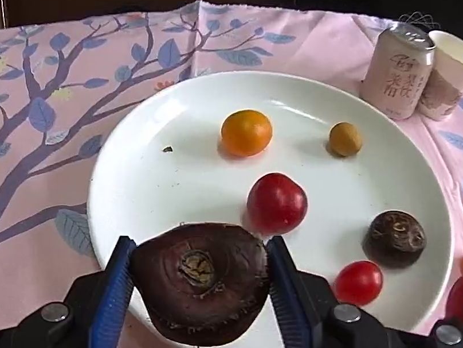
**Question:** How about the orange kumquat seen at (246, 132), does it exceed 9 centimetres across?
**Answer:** No

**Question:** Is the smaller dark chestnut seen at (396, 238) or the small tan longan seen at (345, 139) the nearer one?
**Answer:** The smaller dark chestnut

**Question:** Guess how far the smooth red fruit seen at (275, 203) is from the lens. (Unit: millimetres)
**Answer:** 213 millimetres

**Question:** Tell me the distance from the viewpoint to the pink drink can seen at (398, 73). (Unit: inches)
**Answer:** 11.7 inches

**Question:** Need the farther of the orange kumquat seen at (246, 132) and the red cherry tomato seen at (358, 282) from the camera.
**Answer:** The orange kumquat

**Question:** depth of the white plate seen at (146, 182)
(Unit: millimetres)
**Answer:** 256 millimetres

